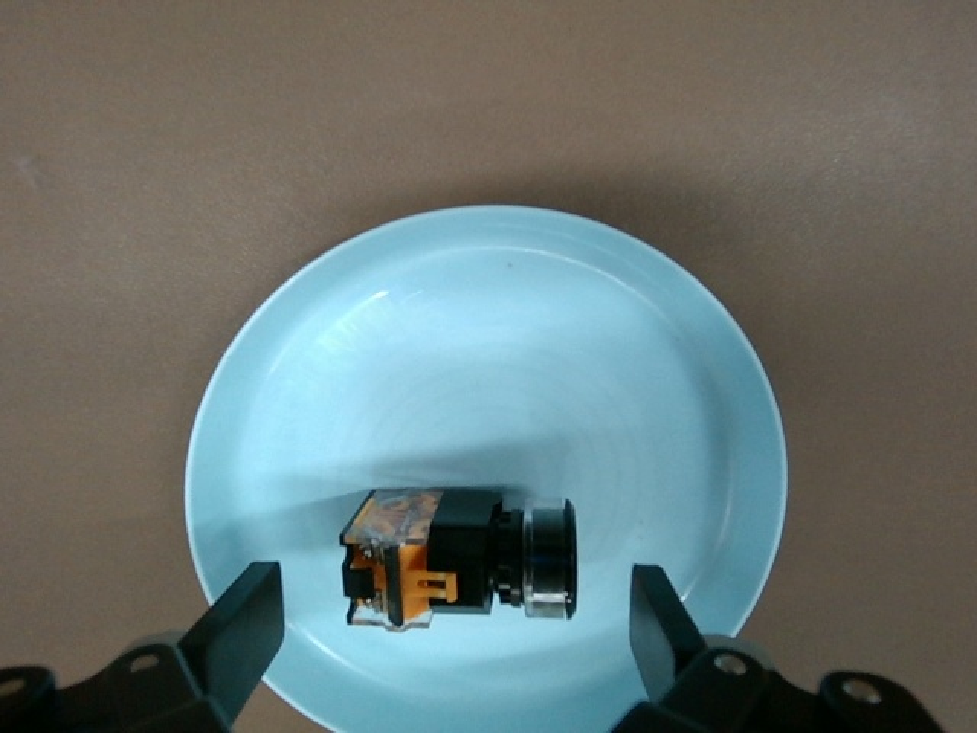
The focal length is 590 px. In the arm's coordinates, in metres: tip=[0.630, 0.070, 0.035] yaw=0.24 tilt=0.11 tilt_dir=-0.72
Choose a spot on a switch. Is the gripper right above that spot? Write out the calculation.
Switch: at (457, 553)
Going straight down, the gripper lands at: (456, 596)
Error right in the image ≈ 0.001 m
Error up in the image ≈ 0.012 m
Image right, in the arm's axes = (cos(yaw), sin(yaw)) = (cos(0.24), sin(0.24)) = (0.971, 0.238)
Image up, in the arm's axes = (-sin(yaw), cos(yaw)) = (-0.238, 0.971)
Move = error right × image right + error up × image up = 0.001 × (0.971, 0.238) + 0.012 × (-0.238, 0.971) = (-0.002, 0.012) m
New position = tip + move = (0.630, 0.070) + (-0.002, 0.012) = (0.628, 0.082) m
Length of the move = √((-0.002)² + 0.012²) = 0.012 m
Lined up (within 0.02 m)? 0.012 < 0.02, so yes
